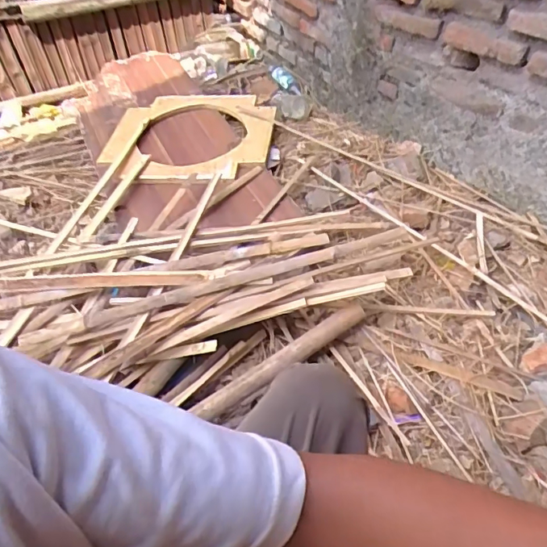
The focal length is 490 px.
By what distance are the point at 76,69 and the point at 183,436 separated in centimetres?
195.9

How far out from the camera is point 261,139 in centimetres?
142.7

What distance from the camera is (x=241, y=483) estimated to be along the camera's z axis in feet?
0.92

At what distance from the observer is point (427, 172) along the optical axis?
4.622 feet

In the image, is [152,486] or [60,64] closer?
[152,486]

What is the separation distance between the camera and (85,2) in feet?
5.80

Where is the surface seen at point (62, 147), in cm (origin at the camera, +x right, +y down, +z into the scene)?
(-68.6, -41.1, 160.6)

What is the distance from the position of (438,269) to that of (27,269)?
2.976 feet

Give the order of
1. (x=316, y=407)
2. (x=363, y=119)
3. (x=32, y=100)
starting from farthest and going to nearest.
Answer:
(x=32, y=100) > (x=363, y=119) > (x=316, y=407)

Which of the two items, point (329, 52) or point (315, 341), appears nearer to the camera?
point (315, 341)

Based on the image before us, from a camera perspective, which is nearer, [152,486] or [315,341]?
[152,486]

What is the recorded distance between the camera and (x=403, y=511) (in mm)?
273

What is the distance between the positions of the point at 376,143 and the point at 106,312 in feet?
3.02

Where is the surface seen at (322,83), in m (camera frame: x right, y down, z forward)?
(0.170, -0.661, 1.718)

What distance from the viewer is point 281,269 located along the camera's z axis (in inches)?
40.48

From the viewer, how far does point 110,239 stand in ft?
3.77

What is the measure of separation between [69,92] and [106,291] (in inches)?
44.97

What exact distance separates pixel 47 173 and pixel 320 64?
3.154ft

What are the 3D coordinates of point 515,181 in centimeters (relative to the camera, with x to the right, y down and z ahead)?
(61.6, -23.3, 125.4)

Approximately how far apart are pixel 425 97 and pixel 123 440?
1314 mm

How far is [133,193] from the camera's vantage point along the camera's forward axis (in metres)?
1.37

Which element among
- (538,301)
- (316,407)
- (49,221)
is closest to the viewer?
(316,407)

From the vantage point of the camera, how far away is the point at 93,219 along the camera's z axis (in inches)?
53.55
